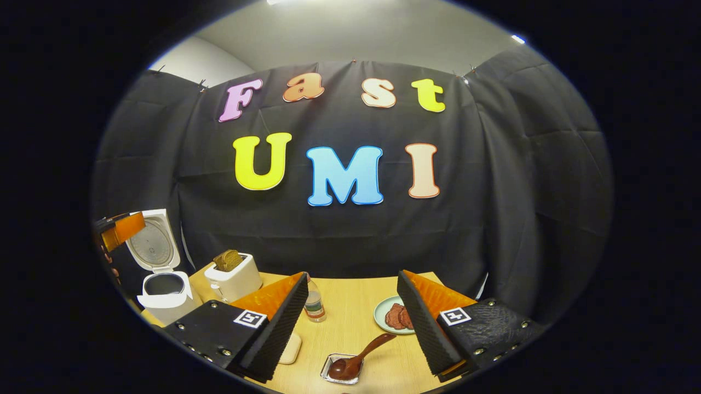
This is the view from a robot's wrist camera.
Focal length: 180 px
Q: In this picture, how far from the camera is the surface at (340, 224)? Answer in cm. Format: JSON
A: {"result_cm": 82.7}
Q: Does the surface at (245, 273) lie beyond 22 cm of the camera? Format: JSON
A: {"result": true}
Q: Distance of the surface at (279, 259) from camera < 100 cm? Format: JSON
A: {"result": true}
